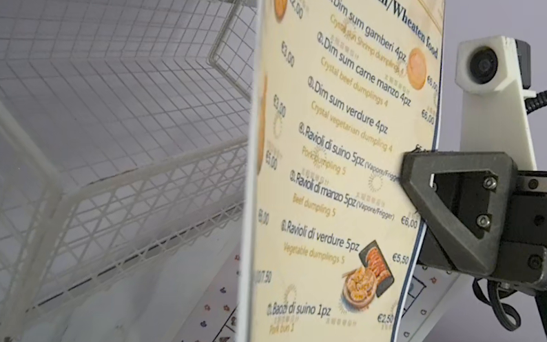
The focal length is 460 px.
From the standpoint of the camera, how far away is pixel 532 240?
238 millimetres

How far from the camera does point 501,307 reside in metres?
0.29

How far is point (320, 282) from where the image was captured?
0.19 metres

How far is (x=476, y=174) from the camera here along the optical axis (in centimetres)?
24.9

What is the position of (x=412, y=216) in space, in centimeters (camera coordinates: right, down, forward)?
(7.2, 2.2, 22.9)

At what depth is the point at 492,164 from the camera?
9.57 inches

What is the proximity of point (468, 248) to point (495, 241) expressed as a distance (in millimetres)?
21

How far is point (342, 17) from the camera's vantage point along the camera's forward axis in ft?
0.60

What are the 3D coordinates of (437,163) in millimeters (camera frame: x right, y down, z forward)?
(84, -4, 226)

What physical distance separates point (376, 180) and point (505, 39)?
132 mm

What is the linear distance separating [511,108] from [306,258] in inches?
6.87

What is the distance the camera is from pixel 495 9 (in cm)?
69.0

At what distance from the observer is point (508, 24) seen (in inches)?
26.95

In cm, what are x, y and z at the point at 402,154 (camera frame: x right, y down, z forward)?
(6.4, -0.8, 21.9)

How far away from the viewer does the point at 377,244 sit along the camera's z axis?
0.710 ft
